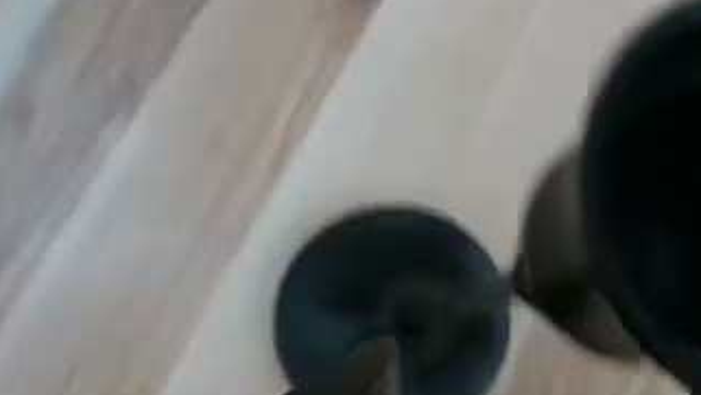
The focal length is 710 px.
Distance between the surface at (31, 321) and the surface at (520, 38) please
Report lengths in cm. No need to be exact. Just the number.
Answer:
18
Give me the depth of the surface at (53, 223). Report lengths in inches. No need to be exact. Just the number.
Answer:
9
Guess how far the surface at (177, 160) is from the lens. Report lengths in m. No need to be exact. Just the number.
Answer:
0.24
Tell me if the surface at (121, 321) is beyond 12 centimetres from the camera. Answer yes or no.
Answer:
Yes
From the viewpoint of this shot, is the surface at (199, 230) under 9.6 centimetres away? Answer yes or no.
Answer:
No
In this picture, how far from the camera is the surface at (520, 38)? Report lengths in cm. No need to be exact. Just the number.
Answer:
26
